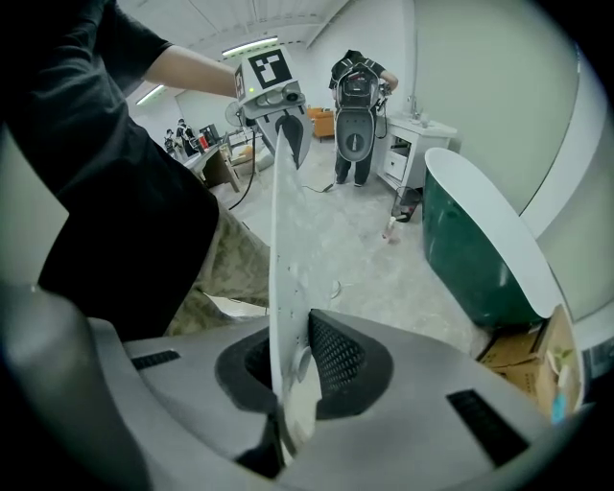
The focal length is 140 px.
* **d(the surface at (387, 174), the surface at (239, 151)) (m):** 2.45
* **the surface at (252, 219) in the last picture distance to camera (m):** 1.61
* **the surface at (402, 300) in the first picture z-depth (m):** 0.89
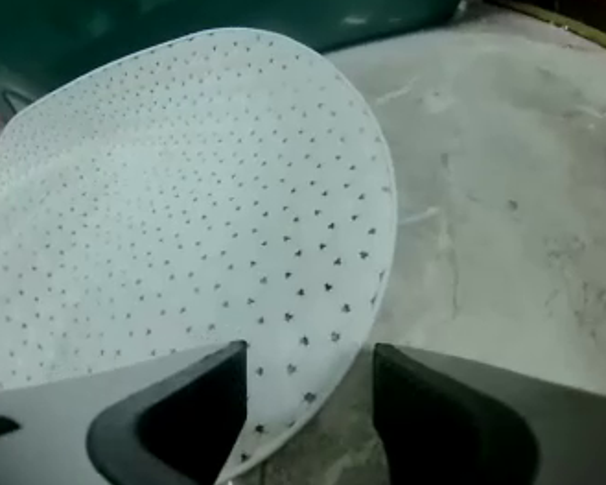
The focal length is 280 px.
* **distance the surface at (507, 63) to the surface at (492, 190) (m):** 0.23
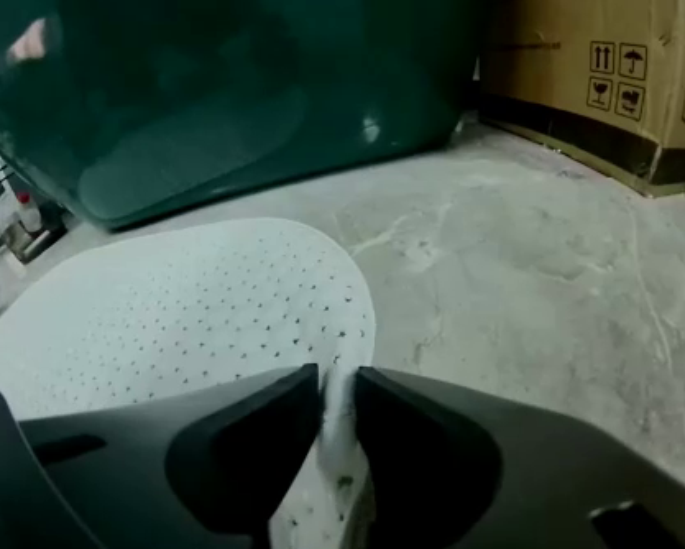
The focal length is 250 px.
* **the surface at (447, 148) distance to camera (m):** 0.40
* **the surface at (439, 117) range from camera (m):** 0.35
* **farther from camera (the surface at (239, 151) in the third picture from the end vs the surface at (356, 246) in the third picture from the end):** surface at (239, 151) in the third picture from the end
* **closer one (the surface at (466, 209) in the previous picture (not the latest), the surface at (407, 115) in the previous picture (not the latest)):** surface at (466, 209) in the previous picture (not the latest)
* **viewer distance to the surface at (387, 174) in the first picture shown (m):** 1.39
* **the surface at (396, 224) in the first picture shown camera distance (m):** 1.28
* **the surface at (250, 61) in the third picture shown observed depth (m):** 0.23
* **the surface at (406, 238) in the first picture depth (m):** 1.18
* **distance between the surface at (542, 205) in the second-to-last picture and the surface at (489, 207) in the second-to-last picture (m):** 0.04
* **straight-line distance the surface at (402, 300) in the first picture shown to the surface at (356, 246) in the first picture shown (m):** 0.56
